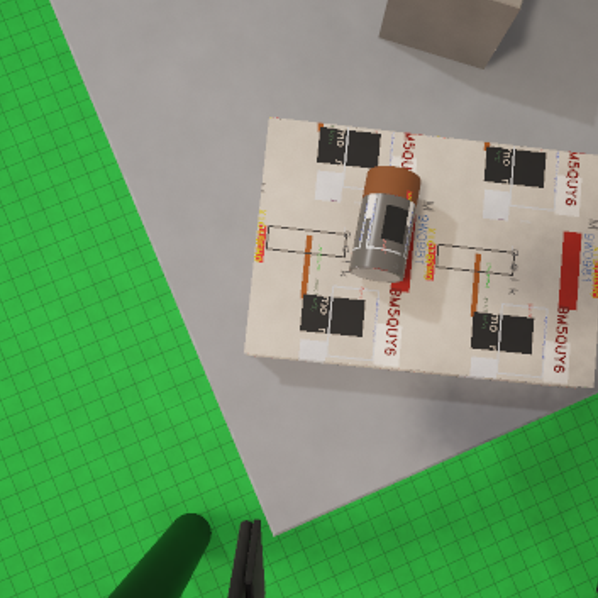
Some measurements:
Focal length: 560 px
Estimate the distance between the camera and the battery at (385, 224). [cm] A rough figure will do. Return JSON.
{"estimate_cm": 32}

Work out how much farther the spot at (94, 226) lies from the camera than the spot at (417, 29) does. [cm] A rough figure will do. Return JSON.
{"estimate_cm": 90}

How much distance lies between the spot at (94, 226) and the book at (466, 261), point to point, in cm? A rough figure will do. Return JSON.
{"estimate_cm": 109}

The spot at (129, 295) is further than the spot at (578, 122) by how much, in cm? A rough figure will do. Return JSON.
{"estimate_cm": 86}

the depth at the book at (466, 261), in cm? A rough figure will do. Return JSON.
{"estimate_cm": 35}

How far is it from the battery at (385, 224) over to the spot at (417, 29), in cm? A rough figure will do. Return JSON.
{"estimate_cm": 15}

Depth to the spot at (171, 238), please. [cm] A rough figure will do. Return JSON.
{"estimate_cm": 38}

